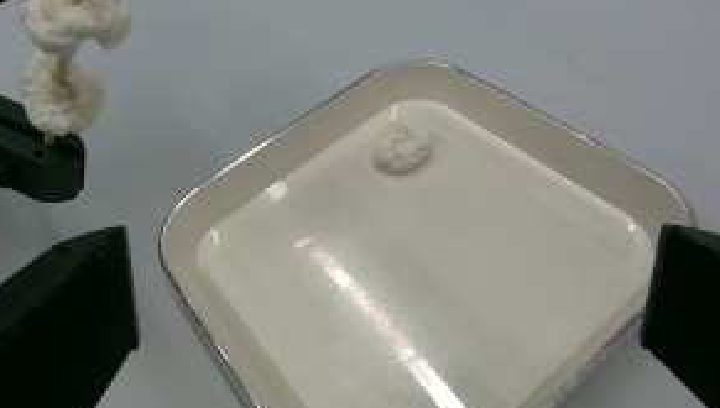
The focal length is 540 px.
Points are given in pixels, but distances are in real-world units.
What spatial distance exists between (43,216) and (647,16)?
0.312 m

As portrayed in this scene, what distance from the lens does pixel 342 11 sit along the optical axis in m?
0.325

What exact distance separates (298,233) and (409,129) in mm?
64

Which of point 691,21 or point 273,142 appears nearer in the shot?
point 273,142

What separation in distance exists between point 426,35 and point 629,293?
174mm

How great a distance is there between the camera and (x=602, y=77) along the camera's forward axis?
247 mm

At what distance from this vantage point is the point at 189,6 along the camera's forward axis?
36.5 cm

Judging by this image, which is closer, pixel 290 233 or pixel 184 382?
pixel 184 382

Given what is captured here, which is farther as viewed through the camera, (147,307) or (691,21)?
(691,21)

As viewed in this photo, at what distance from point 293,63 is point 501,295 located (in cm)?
18.0

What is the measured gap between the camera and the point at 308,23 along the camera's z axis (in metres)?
0.322

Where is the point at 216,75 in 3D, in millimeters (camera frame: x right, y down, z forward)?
(-82, -74, 305)

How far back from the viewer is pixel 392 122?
25.0cm

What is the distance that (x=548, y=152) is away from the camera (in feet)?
0.702

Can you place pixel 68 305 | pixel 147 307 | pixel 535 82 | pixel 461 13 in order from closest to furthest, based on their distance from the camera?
pixel 68 305
pixel 147 307
pixel 535 82
pixel 461 13

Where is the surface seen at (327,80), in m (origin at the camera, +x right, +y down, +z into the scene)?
(-0.017, -0.065, 0.283)

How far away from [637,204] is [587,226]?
0.018 meters

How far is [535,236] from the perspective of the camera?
0.197 metres

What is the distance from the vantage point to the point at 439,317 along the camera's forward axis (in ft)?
0.602

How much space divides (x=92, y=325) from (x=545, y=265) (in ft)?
0.502

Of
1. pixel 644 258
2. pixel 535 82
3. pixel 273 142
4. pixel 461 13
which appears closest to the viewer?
pixel 644 258

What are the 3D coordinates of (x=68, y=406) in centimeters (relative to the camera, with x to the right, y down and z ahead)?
(-3.9, 2.7, 6.9)

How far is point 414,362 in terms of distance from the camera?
175 mm
